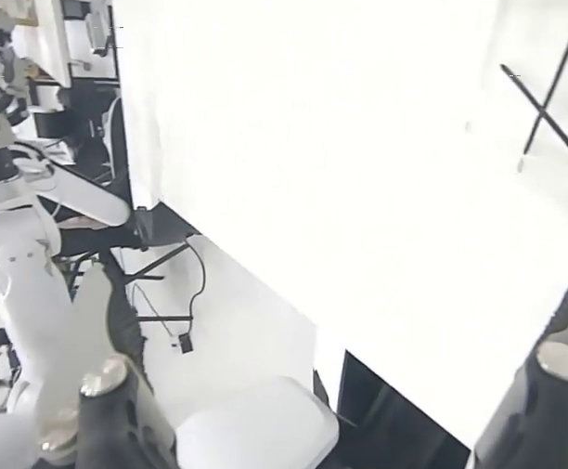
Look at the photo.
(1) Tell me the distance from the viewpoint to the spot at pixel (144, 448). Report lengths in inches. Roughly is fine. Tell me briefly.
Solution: 3 inches.
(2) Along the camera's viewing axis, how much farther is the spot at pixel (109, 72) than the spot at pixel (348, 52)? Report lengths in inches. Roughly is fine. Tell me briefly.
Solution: That's about 98 inches.
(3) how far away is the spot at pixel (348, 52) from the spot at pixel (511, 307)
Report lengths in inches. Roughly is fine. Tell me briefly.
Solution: Around 8 inches, point to point.
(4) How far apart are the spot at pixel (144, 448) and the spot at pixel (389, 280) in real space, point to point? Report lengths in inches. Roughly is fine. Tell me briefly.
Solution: About 9 inches, straight-line.
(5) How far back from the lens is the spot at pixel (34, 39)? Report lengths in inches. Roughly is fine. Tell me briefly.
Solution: The camera is 68 inches from the spot at pixel (34, 39).
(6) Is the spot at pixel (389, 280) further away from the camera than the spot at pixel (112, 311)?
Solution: yes
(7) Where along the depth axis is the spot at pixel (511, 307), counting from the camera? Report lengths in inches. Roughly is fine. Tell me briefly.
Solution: The depth is 8 inches.
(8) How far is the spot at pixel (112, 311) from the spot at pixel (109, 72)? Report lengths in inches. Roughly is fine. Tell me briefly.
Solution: Around 119 inches, point to point.
